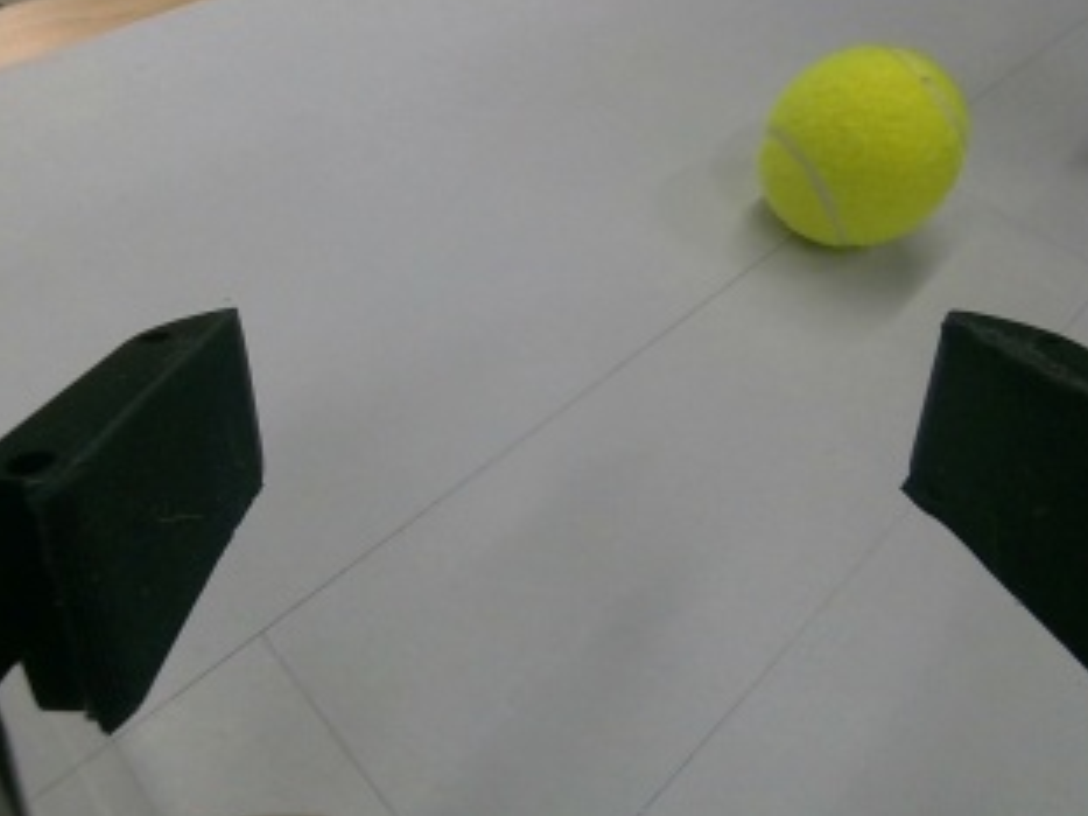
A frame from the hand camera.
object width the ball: 6.2cm.
